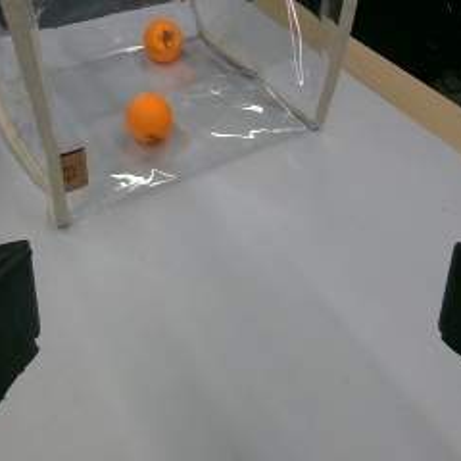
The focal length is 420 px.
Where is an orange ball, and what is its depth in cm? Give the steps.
Position in the image: (162, 33)
Endpoints: (145, 40), (183, 40)
Size in the image = 183 - 145 = 38 px
Actual size ≈ 4.0 cm
Depth = focal length * actual size / size in the image = 420 * 4.0 / 38 = 44.2 cm
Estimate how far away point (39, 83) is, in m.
0.21
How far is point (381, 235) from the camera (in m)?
0.31
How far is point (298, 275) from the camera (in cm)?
28.5
